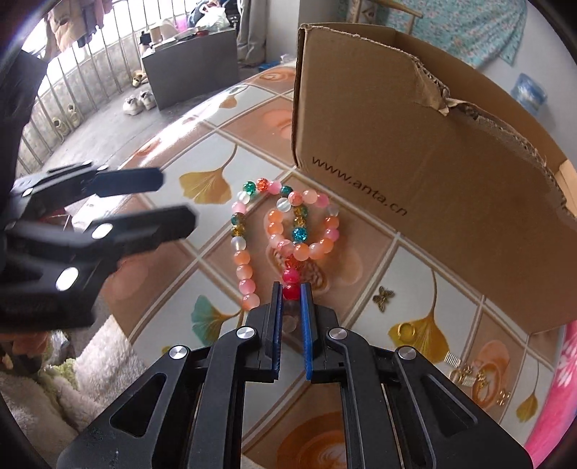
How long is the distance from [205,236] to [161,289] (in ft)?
0.187

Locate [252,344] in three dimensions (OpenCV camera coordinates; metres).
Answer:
(-0.016, 0.040, 0.076)

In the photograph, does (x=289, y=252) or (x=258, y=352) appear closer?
(x=258, y=352)

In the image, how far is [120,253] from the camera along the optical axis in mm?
114

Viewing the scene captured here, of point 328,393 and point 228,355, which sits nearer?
point 228,355

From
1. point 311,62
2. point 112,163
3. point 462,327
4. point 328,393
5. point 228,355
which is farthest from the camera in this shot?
point 112,163

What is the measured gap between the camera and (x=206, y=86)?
1.038 metres

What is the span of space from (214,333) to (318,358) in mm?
93

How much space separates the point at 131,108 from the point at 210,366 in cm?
174.5

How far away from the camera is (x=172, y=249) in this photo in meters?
0.162

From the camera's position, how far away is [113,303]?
0.132m

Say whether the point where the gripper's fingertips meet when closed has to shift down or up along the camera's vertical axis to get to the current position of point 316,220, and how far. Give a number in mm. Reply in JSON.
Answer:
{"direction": "up", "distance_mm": 50}

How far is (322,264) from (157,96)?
54.52 inches

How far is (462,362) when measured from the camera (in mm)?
130

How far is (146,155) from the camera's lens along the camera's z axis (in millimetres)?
210

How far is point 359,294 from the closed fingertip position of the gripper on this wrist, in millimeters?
51

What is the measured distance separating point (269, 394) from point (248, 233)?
117 mm

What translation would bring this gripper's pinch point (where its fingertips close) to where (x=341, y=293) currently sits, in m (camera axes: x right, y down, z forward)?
(0.032, 0.003, 0.023)

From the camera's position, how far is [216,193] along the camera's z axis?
0.189 meters

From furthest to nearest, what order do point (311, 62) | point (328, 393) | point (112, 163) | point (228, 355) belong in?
1. point (112, 163)
2. point (328, 393)
3. point (311, 62)
4. point (228, 355)

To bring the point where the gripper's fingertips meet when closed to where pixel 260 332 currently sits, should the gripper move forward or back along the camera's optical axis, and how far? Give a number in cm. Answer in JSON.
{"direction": "back", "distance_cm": 4.4}

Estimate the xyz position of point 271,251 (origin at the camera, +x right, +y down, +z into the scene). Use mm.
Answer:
(-17, 10, 162)

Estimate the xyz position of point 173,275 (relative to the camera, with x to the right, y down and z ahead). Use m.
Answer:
(-0.094, 0.029, 0.152)

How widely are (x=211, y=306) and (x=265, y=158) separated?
145 mm

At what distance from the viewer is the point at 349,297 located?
0.498 feet

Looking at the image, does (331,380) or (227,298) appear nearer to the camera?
(331,380)

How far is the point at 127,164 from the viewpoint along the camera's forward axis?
20.3 centimetres
